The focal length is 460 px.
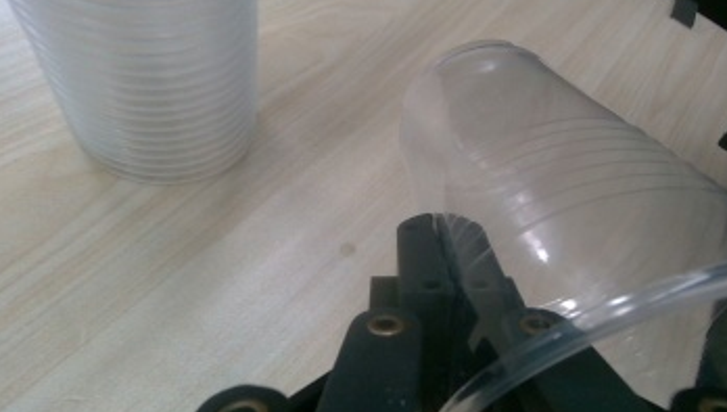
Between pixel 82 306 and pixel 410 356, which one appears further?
pixel 82 306

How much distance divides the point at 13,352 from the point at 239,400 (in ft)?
0.403

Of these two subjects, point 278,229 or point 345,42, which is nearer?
point 278,229

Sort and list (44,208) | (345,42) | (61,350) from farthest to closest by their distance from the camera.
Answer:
(345,42)
(44,208)
(61,350)

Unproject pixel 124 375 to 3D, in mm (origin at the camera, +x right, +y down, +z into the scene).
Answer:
(-75, 53, 145)

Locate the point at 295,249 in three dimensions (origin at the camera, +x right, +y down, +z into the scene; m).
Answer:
(-0.026, 0.017, 0.180)

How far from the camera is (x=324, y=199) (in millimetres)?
196

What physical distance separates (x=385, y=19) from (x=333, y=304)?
182mm

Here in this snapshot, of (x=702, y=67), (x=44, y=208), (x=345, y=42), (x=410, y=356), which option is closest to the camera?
(x=410, y=356)

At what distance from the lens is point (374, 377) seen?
6.0 cm

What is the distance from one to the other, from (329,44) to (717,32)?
1.148 ft

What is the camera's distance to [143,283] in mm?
161

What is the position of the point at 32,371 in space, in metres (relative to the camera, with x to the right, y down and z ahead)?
(-0.099, 0.050, 0.141)

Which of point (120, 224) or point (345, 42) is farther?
point (345, 42)

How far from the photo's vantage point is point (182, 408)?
14.3 cm

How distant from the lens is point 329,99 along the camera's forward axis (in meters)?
0.228

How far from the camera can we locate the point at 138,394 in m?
0.143

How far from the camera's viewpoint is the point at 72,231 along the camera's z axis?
0.545 ft

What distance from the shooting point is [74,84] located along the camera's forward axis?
5.90 inches

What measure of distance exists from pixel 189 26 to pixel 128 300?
0.300 feet

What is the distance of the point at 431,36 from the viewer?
0.906ft

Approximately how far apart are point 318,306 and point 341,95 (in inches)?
4.42
